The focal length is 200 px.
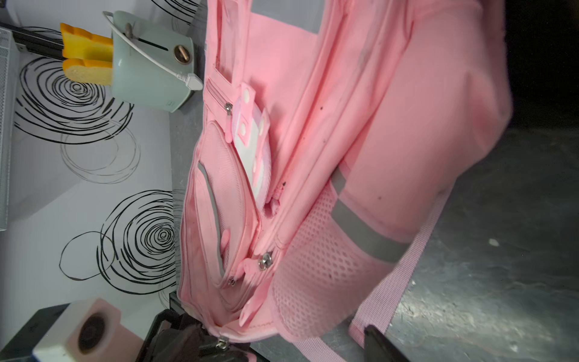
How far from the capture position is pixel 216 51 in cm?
25.6

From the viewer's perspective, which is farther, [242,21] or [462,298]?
[242,21]

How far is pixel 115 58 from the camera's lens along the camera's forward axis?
37.3 centimetres

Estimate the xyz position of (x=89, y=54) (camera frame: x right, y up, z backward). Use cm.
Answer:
(-37.3, 22.9, -38.7)

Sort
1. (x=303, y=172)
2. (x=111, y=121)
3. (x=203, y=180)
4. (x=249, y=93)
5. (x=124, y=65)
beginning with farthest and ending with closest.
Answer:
1. (x=111, y=121)
2. (x=124, y=65)
3. (x=203, y=180)
4. (x=249, y=93)
5. (x=303, y=172)

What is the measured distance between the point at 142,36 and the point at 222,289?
0.449 meters

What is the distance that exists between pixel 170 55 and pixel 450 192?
0.495 m

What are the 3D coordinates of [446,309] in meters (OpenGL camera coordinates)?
(0.119, -0.087, -0.148)

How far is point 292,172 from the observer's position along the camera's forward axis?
12.8cm

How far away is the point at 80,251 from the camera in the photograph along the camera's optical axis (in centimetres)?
51.6

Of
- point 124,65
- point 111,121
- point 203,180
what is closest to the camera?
point 203,180

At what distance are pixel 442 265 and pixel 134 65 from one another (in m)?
0.534

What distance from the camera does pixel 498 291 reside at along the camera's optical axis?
12.6cm

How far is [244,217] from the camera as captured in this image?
6.96 inches

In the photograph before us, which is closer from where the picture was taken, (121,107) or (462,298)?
(462,298)

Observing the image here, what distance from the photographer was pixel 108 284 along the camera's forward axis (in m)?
0.540

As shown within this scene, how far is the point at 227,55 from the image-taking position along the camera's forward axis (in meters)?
0.245

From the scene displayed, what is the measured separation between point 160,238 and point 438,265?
70.3cm

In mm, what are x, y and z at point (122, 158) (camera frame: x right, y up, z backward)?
(-483, 67, -602)

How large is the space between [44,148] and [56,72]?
202mm

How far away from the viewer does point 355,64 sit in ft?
0.324

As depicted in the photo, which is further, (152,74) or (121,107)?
(121,107)

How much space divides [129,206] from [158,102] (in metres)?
0.306
